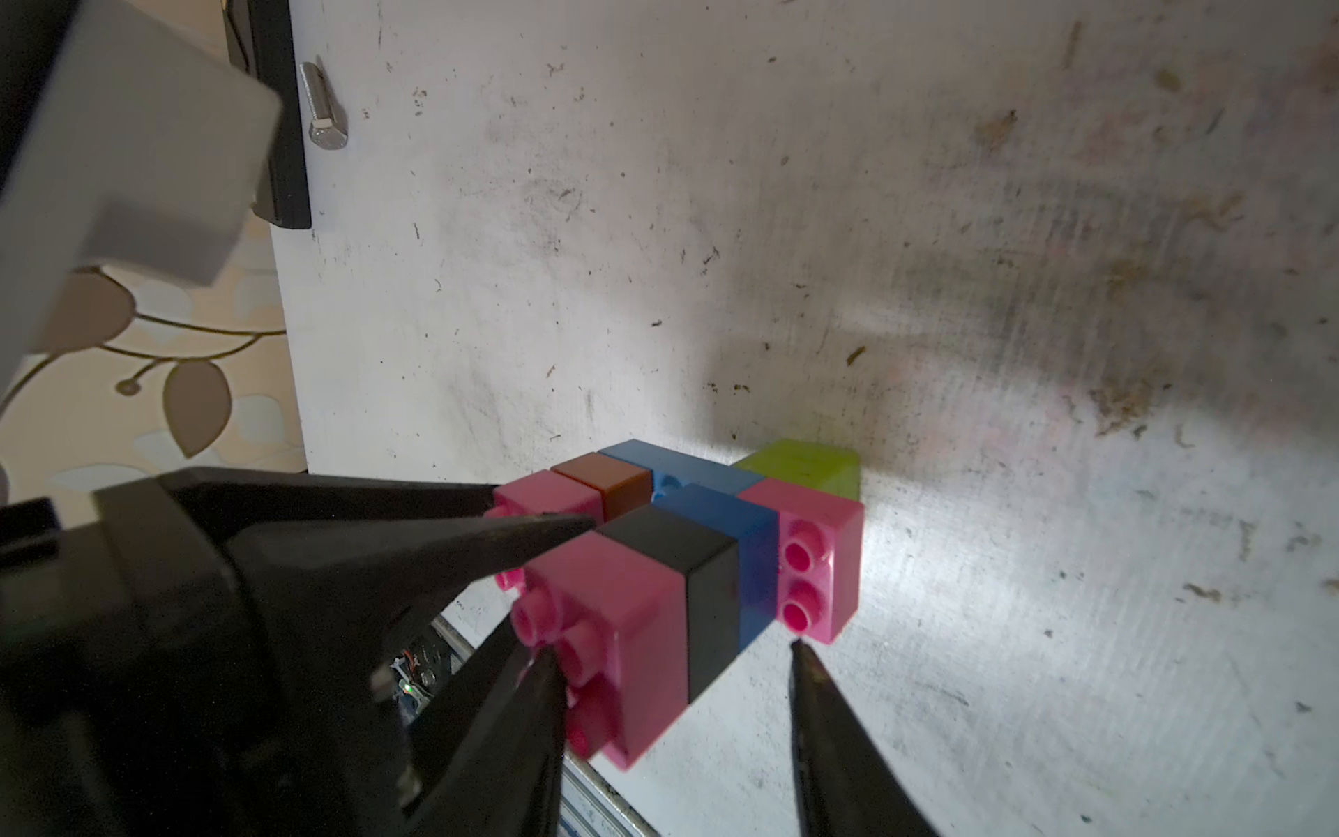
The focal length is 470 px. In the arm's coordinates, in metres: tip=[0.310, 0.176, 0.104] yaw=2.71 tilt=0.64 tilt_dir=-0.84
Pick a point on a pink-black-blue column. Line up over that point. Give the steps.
Pink-black-blue column: at (674, 593)
Going straight down, the gripper lands at: (695, 662)
Error right in the image ≈ -0.004 m
Error up in the image ≈ 0.014 m
Image right, in the arm's axes = (cos(yaw), sin(yaw)) = (cos(2.71), sin(2.71)) = (-0.908, 0.418)
Image up, in the arm's axes = (-sin(yaw), cos(yaw)) = (-0.418, -0.908)
Move = error right × image right + error up × image up = -0.004 × (-0.908, 0.418) + 0.014 × (-0.418, -0.908) = (-0.002, -0.014) m
New position = tip + move = (0.310, 0.176) + (-0.002, -0.014) = (0.308, 0.162) m
Distance to move = √((-0.002)² + (-0.014)²) = 0.014 m
Already lined up (within 0.02 m)? 0.014 < 0.02, so yes
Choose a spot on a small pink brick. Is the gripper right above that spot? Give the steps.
Small pink brick: at (823, 557)
Going straight down, the gripper lands at: (695, 662)
Error right in the image ≈ 0.013 m
Error up in the image ≈ 0.008 m
Image right, in the arm's axes = (cos(yaw), sin(yaw)) = (cos(2.71), sin(2.71)) = (-0.908, 0.418)
Image up, in the arm's axes = (-sin(yaw), cos(yaw)) = (-0.418, -0.908)
Move = error right × image right + error up × image up = 0.013 × (-0.908, 0.418) + 0.008 × (-0.418, -0.908) = (-0.015, -0.002) m
New position = tip + move = (0.310, 0.176) + (-0.015, -0.002) = (0.295, 0.174) m
Distance to move = √((-0.015)² + (-0.002)²) = 0.015 m
Lined up (within 0.02 m)? 0.015 < 0.02, so yes
